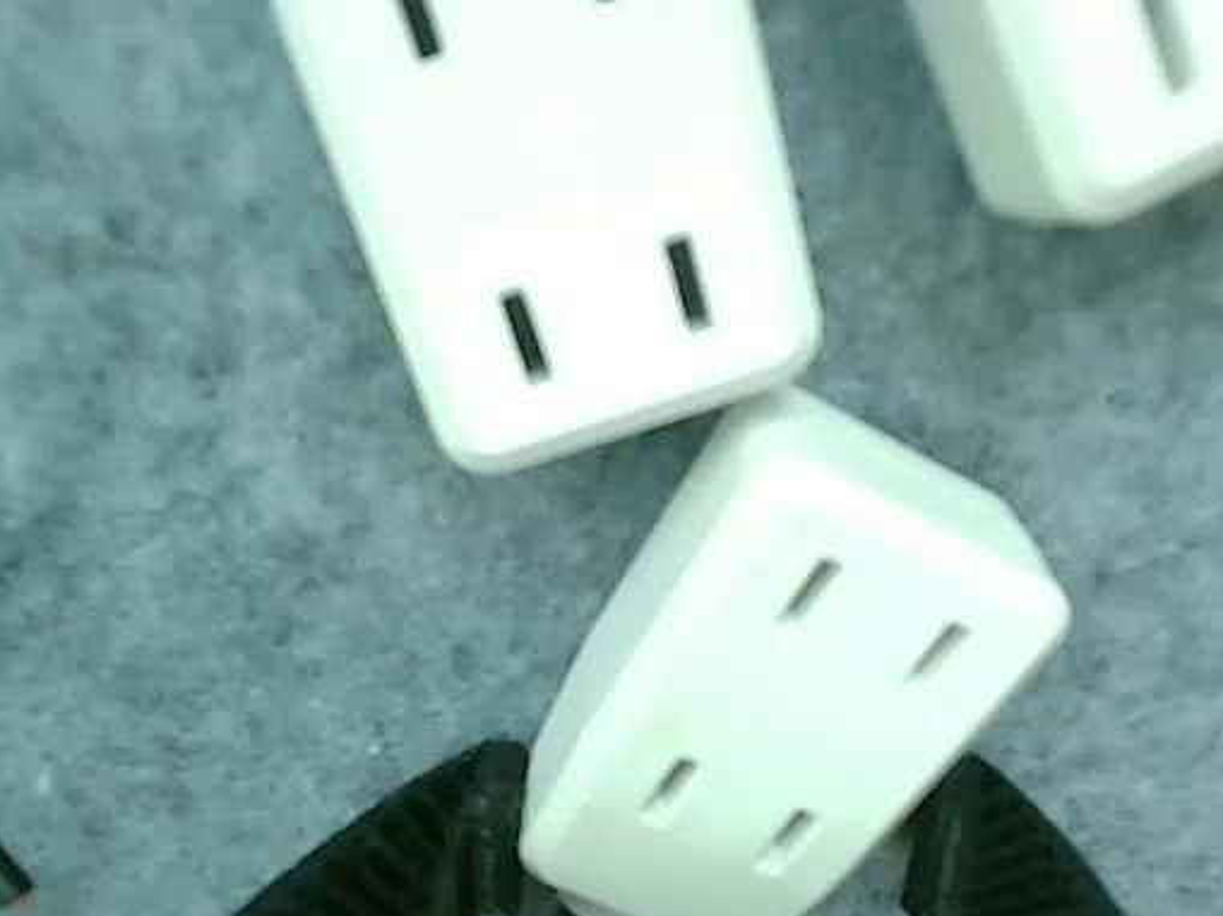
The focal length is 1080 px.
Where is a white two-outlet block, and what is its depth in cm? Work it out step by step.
Pixel: (563, 169)
Endpoints: (363, 244), (777, 121)
Size in pixels = √((777 − 363)² + (244 − 121)²) = 432 px
Real size ≈ 2.9 cm
Depth = focal length × real size ÷ size in pixels = 1080 × 2.9 ÷ 432 = 7.2 cm
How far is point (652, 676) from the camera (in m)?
0.089
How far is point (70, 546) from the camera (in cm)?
10.5
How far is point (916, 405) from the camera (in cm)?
10.0
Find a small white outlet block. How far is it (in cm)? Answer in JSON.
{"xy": [1092, 106], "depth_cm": 7.1}
